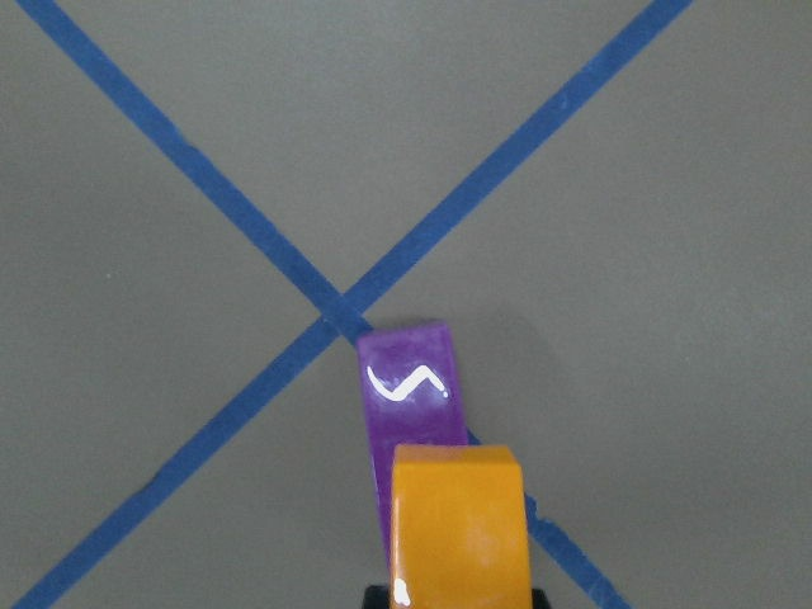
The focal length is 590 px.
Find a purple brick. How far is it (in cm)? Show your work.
Position in the image: (410, 383)
Edge pixels: (370, 447), (466, 434)
Size in the image = sqrt((466 - 370)**2 + (447 - 434)**2) = 97 px
Physical size ~ 3.1 cm
Depth = focal length * physical size / size in the image = 590 * 3.1 / 97 = 18.9 cm
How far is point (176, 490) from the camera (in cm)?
21.5
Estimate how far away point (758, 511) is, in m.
0.21
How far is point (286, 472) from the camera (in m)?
0.21
